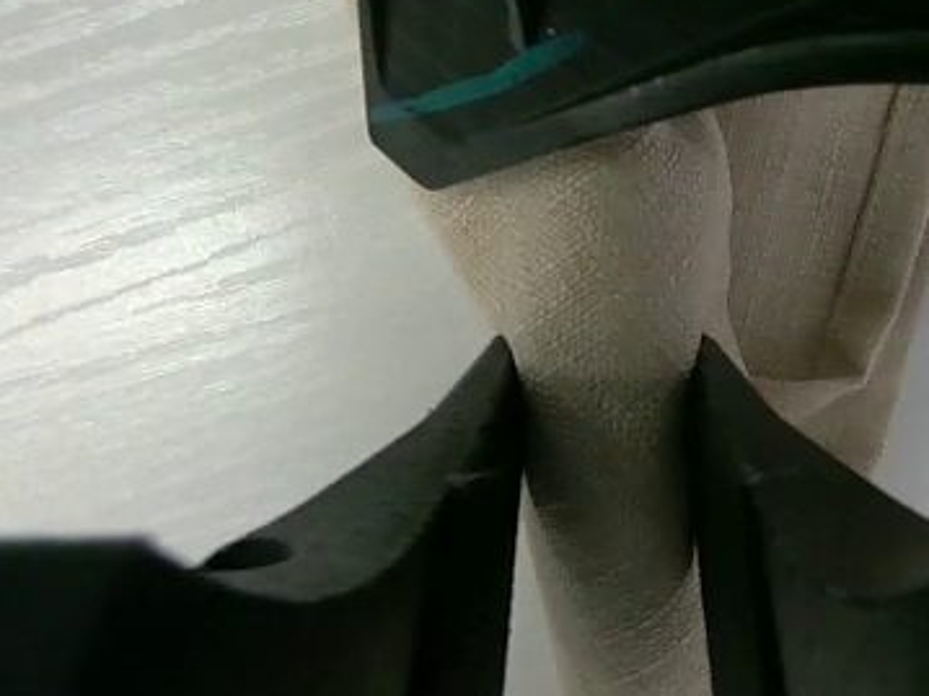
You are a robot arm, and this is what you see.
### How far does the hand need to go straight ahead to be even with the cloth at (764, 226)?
2.4 centimeters

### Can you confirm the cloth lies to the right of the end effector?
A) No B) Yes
B

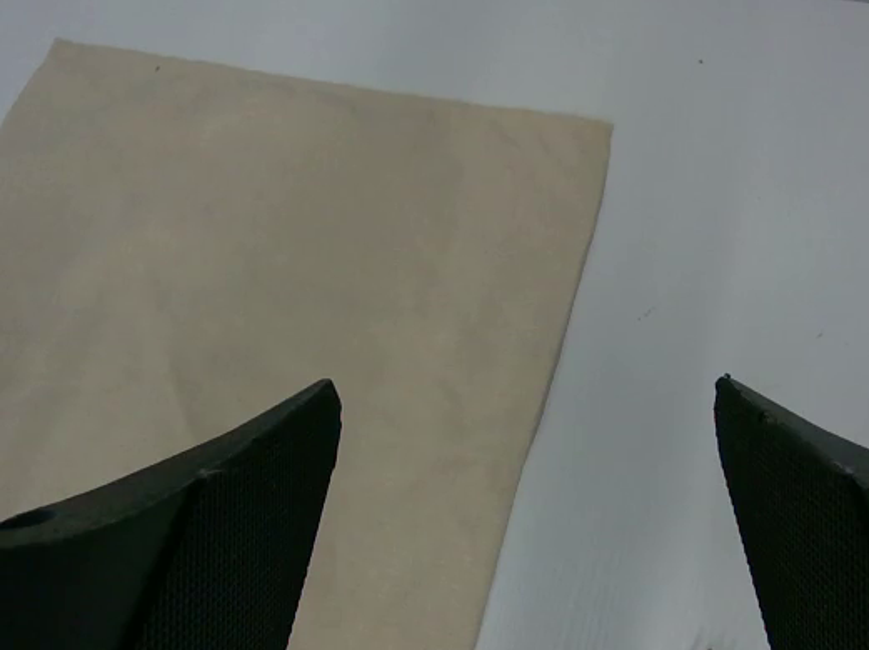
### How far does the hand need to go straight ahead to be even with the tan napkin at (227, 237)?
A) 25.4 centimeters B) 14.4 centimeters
A

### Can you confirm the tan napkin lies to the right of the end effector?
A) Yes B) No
B

